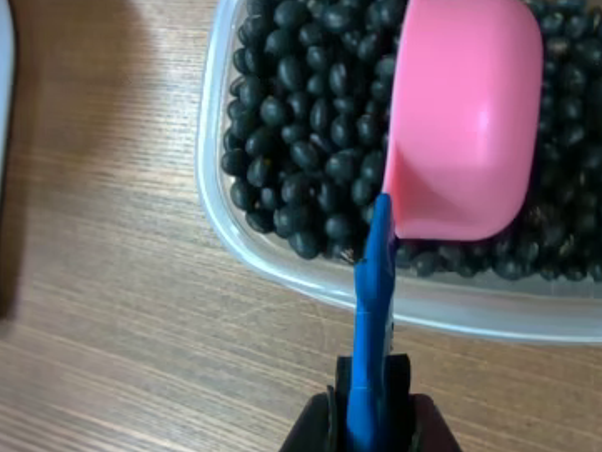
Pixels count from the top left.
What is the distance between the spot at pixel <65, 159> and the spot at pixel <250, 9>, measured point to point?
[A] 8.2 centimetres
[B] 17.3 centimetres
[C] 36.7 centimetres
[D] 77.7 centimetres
B
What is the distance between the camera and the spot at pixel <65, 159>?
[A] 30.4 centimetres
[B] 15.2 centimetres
A
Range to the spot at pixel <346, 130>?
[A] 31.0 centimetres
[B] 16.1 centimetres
B
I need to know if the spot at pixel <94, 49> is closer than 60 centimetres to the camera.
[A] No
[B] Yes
B
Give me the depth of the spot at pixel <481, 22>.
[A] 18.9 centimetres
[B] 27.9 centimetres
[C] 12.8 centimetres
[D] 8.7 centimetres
C
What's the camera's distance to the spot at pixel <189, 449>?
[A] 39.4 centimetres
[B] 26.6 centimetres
B
